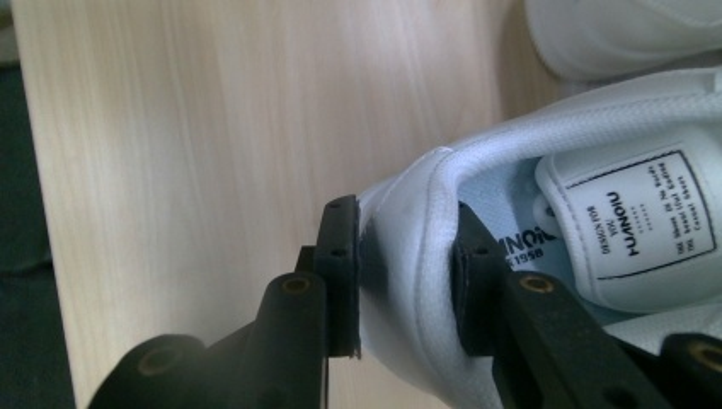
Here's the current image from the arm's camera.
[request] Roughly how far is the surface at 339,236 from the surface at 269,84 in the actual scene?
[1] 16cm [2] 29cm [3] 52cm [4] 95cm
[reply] 1
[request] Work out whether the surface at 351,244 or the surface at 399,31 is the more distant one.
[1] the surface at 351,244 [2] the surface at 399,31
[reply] 2
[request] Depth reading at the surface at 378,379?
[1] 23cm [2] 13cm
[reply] 1
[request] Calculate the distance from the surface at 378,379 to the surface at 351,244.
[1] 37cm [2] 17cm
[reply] 2
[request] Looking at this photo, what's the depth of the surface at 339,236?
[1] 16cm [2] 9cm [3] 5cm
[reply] 2
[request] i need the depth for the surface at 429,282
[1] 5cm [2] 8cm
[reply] 2
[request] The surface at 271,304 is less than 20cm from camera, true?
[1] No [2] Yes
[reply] 2
